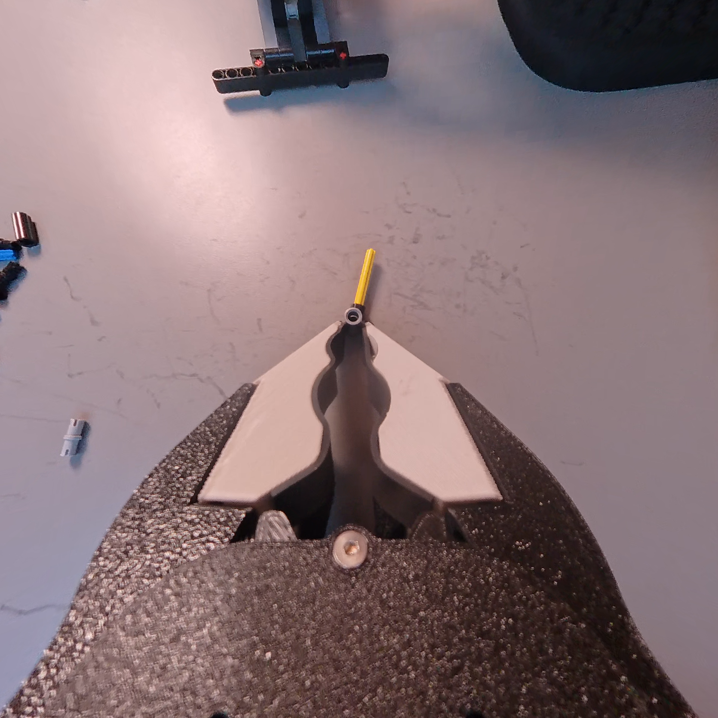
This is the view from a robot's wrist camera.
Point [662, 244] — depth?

173 mm

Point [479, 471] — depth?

70 mm

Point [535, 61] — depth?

194 mm

